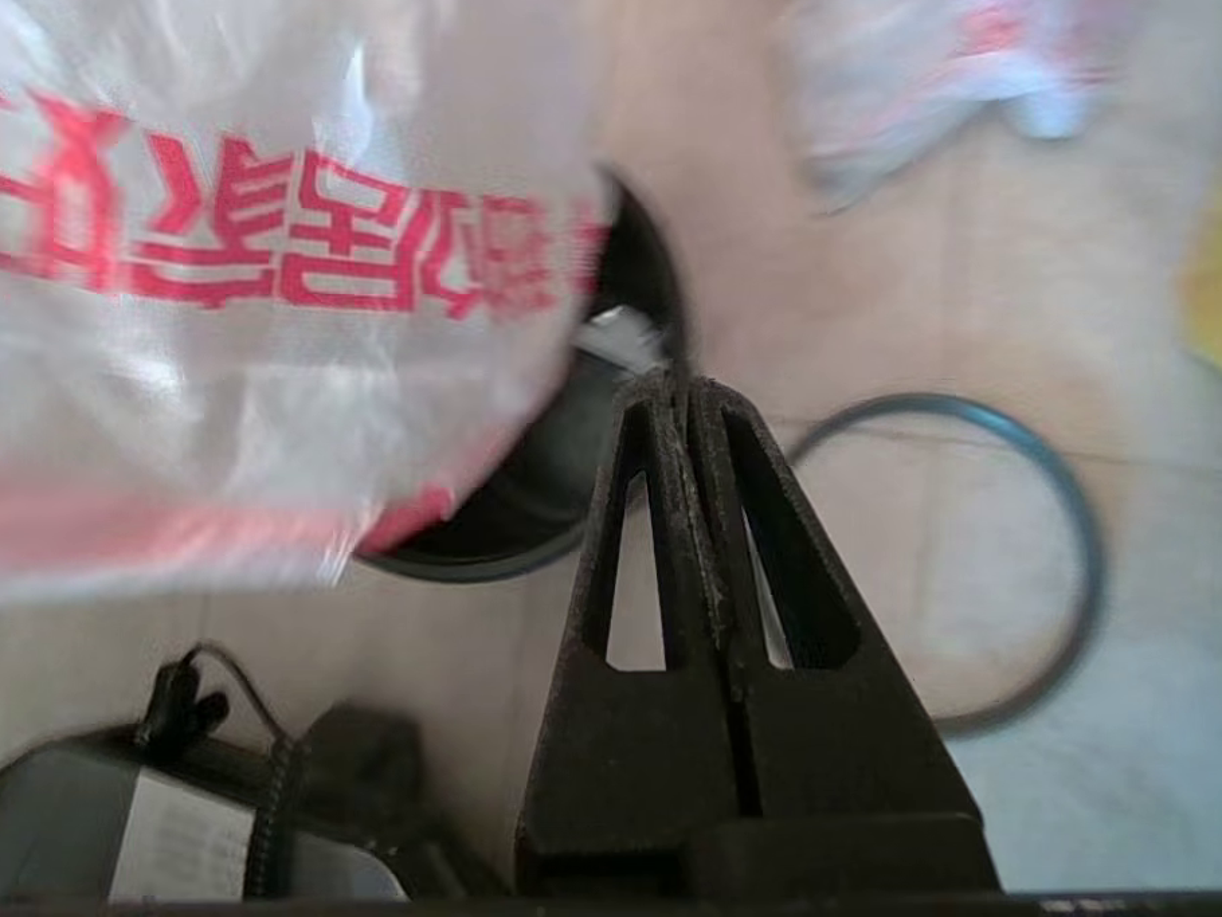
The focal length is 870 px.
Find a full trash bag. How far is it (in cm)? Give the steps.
Pixel: (935, 58)
Endpoints: (790, 80), (1108, 80)
Size in the image = 1108 - 790 = 318 px
Real size: about 22.6 cm
Depth = focal length * real size / size in the image = 870 * 22.6 / 318 = 61.8 cm
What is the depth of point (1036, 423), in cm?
64.3
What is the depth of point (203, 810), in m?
0.480
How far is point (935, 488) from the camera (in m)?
0.655
